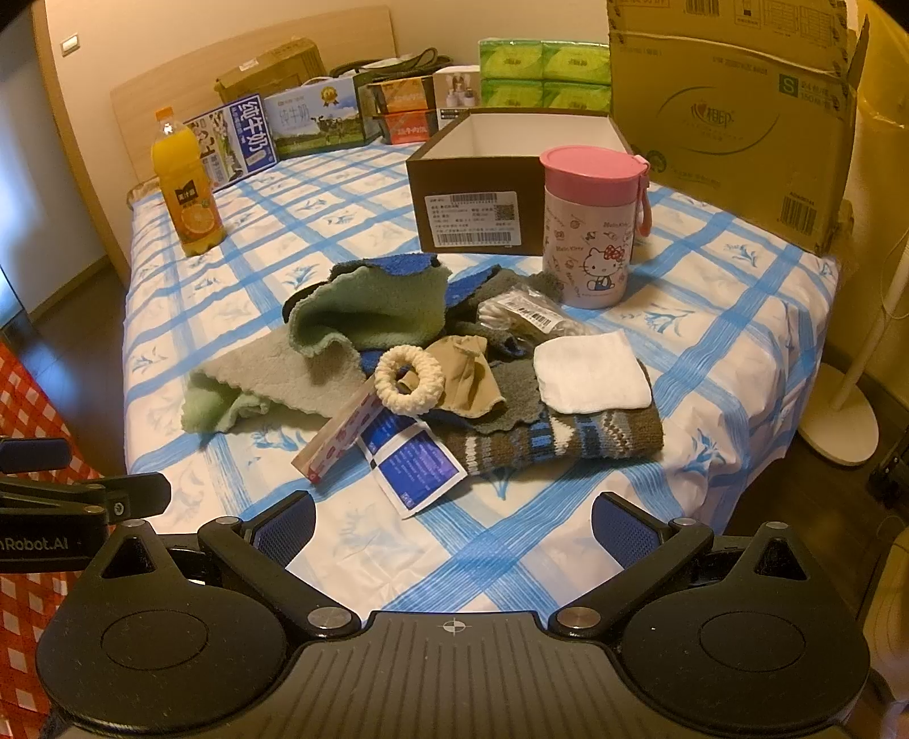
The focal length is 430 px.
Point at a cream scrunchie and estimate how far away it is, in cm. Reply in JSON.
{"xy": [427, 368], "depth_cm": 26.6}
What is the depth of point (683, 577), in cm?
7.0
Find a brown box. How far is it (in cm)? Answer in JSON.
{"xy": [291, 62], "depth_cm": 121.3}
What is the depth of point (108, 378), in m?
1.350
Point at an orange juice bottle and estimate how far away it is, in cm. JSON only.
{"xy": [175, 152], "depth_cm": 49.6}
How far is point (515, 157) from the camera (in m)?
0.375
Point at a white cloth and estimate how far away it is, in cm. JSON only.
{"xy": [582, 373], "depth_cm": 28.5}
